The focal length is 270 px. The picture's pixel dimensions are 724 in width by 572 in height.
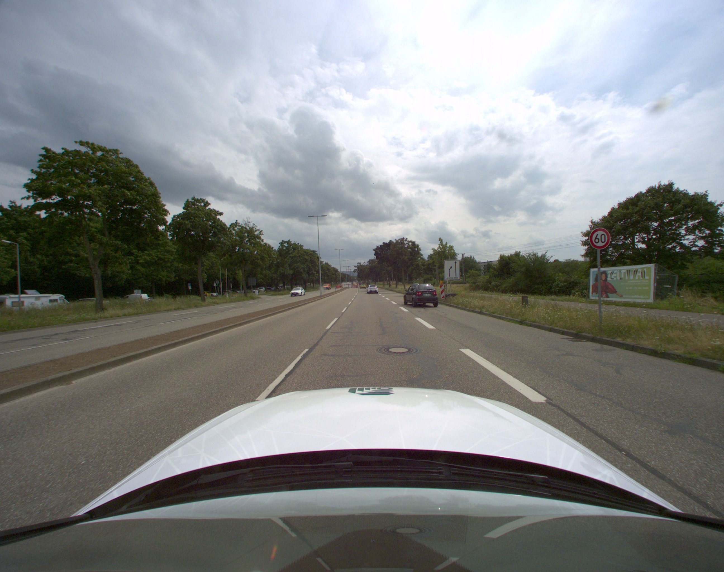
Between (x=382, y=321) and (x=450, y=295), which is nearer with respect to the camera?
(x=382, y=321)

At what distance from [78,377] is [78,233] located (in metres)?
20.7

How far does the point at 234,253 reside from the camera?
39.1 metres

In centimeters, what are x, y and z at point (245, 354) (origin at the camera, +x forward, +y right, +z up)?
(634, -284, -161)

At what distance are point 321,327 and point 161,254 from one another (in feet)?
169

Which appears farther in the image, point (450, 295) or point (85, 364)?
point (450, 295)

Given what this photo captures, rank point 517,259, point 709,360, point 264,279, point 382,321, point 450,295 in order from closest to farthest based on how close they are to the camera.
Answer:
point 709,360, point 382,321, point 450,295, point 517,259, point 264,279

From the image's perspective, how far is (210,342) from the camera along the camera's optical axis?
7658 mm

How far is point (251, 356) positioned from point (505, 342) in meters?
6.37

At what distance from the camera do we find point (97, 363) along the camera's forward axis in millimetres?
5247

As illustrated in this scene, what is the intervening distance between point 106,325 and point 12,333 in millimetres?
3360

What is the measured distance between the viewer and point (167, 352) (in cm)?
658

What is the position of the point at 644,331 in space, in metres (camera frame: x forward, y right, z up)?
(6.81, 6.98, -1.18)

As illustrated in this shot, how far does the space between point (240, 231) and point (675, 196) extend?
52.2 metres

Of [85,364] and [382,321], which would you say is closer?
[85,364]

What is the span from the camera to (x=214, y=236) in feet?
101

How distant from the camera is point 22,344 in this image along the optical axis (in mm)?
9339

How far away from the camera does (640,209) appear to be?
27516mm

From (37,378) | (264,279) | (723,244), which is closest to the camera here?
(37,378)

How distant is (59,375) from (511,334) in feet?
34.0

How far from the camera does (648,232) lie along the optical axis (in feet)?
87.1

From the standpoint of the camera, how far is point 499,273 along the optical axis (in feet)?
147

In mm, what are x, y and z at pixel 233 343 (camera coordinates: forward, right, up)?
(7546, -3713, -1617)
